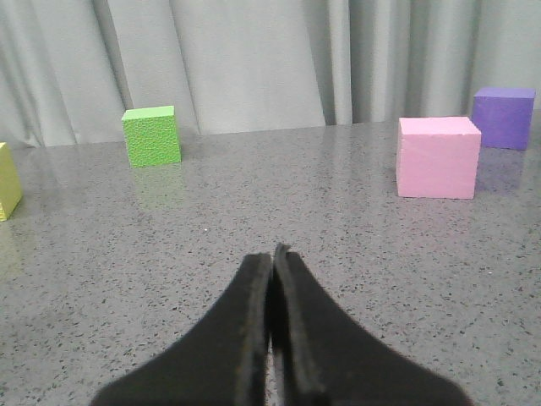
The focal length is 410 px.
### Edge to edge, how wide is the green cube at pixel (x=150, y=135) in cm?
5.9cm

